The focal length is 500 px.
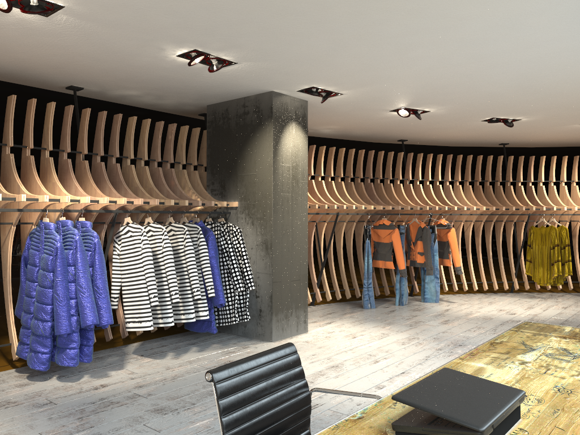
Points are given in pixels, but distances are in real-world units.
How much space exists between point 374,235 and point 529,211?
3.10m

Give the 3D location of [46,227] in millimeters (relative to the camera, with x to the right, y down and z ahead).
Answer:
(-2060, 157, 4243)

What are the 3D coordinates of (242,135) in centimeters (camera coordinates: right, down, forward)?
(-56, -86, 587)

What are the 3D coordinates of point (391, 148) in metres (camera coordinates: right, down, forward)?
(2.23, -1.33, 11.00)

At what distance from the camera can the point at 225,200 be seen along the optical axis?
6.05 meters

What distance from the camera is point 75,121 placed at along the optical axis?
7.99 meters

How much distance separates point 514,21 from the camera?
361 centimetres

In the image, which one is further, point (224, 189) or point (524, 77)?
point (224, 189)

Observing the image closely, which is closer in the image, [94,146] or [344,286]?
[94,146]

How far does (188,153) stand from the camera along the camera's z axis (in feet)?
21.2

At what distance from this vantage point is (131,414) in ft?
11.4

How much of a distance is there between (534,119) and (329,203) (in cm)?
318

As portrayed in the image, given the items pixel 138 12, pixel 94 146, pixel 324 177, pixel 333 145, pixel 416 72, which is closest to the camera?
pixel 138 12

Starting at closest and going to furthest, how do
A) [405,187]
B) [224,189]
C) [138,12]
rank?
[138,12]
[224,189]
[405,187]

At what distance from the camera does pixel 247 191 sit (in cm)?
580

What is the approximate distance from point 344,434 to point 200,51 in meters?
3.56

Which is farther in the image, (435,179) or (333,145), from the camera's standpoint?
(333,145)

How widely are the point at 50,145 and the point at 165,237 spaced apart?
58.3 inches

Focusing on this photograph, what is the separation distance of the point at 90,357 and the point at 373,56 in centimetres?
359

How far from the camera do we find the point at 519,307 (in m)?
7.64

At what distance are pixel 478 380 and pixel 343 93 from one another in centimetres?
450

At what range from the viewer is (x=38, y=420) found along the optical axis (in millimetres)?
3379

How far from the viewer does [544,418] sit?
5.02 ft
